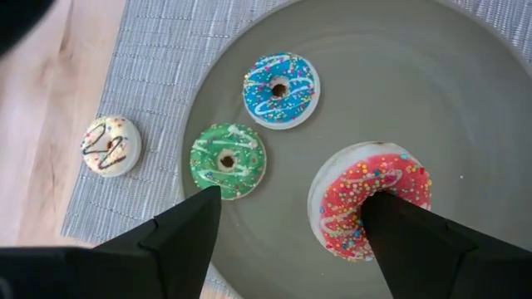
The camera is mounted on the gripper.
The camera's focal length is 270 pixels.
Which way along the image's horizontal axis does the red donut seen at (371, 167) need to go to meet the blue donut seen at (281, 82)? Reply with left or right.
Left
As seen in the picture, which way should the gripper move horizontally to make room between itself and the grey plate seen at (427, 86)?
Left
From the camera's viewpoint, does the red donut seen at (371, 167) sit closer or farther than the grey plate seen at (427, 86)?
Closer
Which sideways direction, as seen in the image, moves the gripper toward the green donut seen at (228, 153)?
Left
Looking at the blue donut seen at (281, 82), would the red donut seen at (371, 167) have to come closer to the camera or go farther from it to end up there?
Farther
Compared with the red donut seen at (371, 167), is the green donut seen at (228, 153) farther from the camera or closer to it?
Farther
If the blue donut seen at (281, 82) were slid to the green donut seen at (228, 153), which way would it move in the image, down or up?
Down
in the picture, is the grey plate seen at (427, 86) down or up relative to the red donut seen at (371, 167)?
Up
